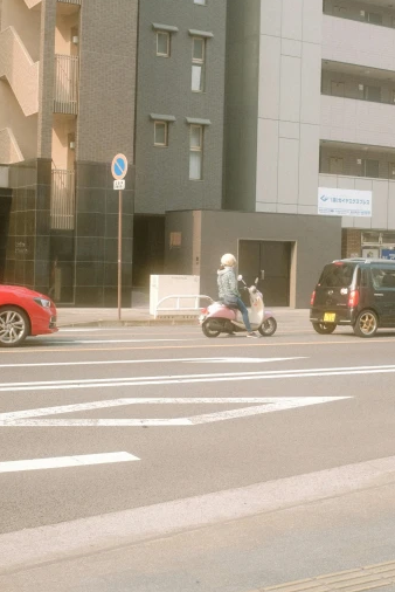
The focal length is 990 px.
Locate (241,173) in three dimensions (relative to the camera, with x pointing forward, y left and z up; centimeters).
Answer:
(3974, -177, 493)

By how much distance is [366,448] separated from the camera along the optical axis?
8.78 metres

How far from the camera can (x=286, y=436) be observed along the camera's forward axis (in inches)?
364

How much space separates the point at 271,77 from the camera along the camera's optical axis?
38.8 metres

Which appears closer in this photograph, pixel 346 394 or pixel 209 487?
pixel 209 487

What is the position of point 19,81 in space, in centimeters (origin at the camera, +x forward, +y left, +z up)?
(3112, 561, 676)

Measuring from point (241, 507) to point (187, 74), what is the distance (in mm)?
30080

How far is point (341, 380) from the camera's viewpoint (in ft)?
43.4

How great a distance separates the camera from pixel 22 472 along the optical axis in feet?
24.9

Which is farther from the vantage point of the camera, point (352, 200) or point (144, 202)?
point (352, 200)

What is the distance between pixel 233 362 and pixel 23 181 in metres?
15.9

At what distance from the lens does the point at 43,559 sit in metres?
5.54

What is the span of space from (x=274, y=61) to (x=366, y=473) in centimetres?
3284

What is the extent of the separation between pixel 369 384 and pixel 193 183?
76.9ft

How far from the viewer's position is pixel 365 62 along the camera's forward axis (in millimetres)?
43143

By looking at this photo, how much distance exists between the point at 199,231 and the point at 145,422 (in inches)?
869

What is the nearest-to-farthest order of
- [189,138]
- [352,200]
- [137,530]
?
[137,530], [189,138], [352,200]

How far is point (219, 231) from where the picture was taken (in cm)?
3191

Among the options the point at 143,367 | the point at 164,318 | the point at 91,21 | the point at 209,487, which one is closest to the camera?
the point at 209,487

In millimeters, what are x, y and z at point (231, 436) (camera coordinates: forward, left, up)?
(9160, -320, -1303)

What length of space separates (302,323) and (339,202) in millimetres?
18317

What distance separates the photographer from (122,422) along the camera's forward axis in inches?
379

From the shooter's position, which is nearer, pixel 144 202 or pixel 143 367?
pixel 143 367
